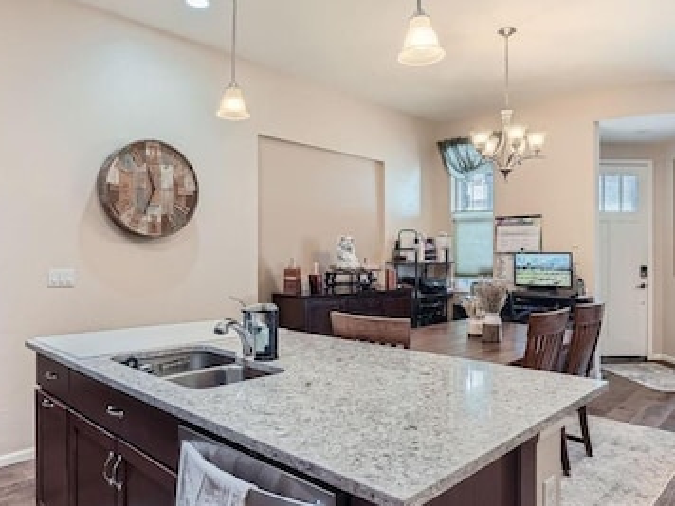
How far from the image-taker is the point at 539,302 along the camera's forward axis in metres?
5.31

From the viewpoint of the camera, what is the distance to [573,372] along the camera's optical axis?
314 cm

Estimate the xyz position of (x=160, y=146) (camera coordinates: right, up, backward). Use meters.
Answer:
(-1.28, 0.75, -3.83)

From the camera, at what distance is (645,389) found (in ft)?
16.1

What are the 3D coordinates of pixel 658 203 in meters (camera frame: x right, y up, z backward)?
(3.76, 0.56, -6.16)

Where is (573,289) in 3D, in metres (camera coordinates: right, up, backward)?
(2.34, -0.37, -5.19)

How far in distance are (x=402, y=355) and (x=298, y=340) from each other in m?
0.56

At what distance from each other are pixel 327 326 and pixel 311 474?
3666 mm

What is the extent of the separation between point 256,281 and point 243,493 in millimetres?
3474

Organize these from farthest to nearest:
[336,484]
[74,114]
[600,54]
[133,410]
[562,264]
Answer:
[562,264]
[600,54]
[74,114]
[133,410]
[336,484]

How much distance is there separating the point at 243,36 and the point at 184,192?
1.25 metres

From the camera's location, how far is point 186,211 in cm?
397

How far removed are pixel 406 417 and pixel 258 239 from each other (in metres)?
3.50

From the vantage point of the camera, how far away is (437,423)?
129 centimetres

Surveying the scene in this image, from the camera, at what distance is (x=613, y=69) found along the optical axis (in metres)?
4.70

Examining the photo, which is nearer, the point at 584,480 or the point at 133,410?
the point at 133,410

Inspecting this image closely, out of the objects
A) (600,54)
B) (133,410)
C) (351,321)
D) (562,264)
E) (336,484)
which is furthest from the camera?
(562,264)

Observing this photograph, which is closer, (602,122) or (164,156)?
(164,156)

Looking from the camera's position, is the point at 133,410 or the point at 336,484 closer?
the point at 336,484

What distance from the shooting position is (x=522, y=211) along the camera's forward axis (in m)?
5.76

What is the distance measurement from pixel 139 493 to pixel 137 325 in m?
2.33

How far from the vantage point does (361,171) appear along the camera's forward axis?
18.9 ft

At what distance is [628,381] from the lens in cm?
521
